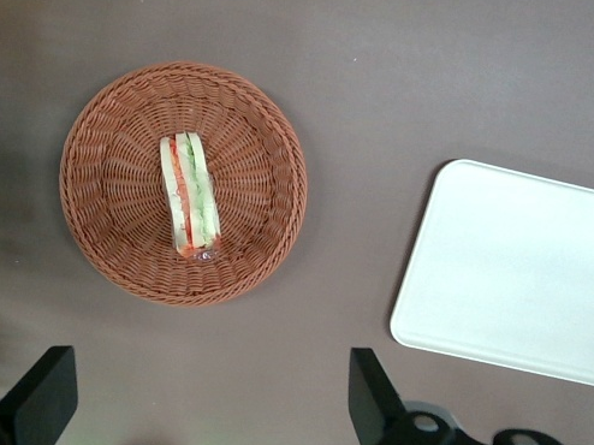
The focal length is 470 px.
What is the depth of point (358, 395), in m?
0.134
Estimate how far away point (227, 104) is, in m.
0.563
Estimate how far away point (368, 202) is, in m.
0.609
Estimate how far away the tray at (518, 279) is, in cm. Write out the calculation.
Actual size ≈ 26.8 cm
Edges: (509, 366), (548, 179)
Size in the image = √((548 − 509)² + (366 − 179)²) = 191 px
Depth = focal length × actual size / size in the image = 470 × 26.8 / 191 = 65.9 cm
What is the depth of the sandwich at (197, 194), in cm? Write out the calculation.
Actual size ≈ 4.9 cm
Edges: (169, 200), (213, 192)
Size in the image = √((213 − 169)² + (200 − 192)²) = 45 px
Depth = focal length × actual size / size in the image = 470 × 4.9 / 45 = 51.2 cm
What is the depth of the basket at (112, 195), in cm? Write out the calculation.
Actual size ≈ 29.2 cm
Edges: (60, 184), (307, 184)
Size in the image = 307 − 60 = 247 px
Depth = focal length × actual size / size in the image = 470 × 29.2 / 247 = 55.6 cm
